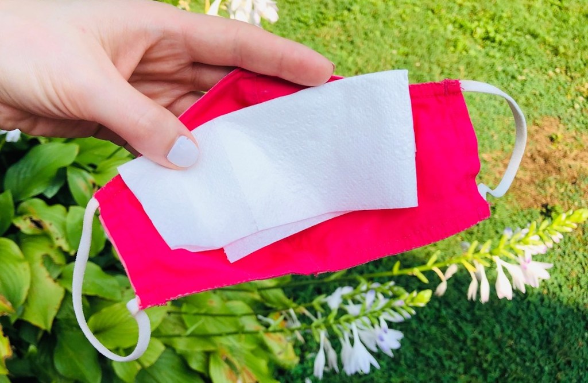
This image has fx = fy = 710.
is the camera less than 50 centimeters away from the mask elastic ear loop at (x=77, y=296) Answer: yes
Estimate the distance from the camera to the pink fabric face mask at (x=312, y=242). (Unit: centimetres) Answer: Roughly 40.2 centimeters from the viewpoint.
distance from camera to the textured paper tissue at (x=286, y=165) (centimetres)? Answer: About 38.2 centimeters from the camera.
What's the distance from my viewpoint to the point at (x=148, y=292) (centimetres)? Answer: Around 36.0 centimeters.
